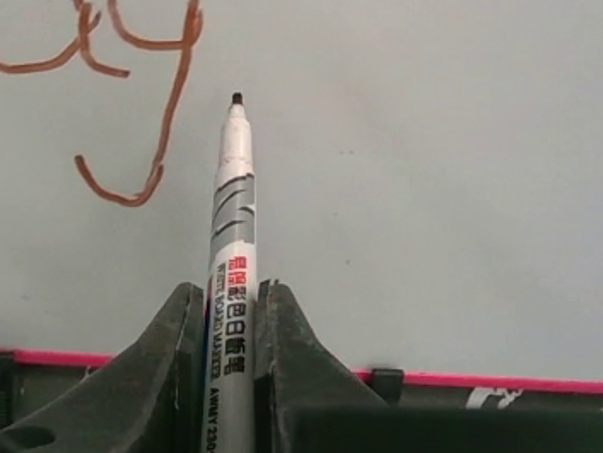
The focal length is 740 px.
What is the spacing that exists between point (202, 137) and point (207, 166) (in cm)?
1.1

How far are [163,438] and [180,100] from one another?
6.28 inches

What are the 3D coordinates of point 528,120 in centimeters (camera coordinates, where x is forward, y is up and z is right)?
(24.7, 3.5, 7.5)

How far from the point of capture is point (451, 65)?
9.14 inches

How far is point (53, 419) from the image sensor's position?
0.262 ft

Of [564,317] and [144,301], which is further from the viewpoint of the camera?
[564,317]

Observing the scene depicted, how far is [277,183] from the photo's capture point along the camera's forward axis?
24.8 centimetres

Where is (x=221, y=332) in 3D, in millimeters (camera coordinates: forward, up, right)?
(132, -19, -14)

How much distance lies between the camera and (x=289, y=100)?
232 mm

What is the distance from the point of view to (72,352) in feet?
0.91

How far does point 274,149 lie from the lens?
24.1 cm

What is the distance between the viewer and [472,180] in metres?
0.26

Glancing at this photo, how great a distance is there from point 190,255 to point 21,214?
0.06 meters

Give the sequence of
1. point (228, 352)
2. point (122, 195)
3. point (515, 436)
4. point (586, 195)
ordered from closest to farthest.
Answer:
1. point (515, 436)
2. point (228, 352)
3. point (122, 195)
4. point (586, 195)

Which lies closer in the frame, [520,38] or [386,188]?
[520,38]

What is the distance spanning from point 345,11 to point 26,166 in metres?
0.11

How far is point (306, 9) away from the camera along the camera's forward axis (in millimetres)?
216

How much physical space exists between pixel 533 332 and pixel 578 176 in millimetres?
73

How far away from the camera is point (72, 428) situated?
75 mm

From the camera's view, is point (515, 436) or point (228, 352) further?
point (228, 352)

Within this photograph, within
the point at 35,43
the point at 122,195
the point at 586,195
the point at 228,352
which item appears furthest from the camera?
the point at 586,195

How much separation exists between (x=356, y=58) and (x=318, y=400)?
0.519 ft

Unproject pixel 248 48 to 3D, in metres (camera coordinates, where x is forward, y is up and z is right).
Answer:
(0.221, 0.053, -0.016)
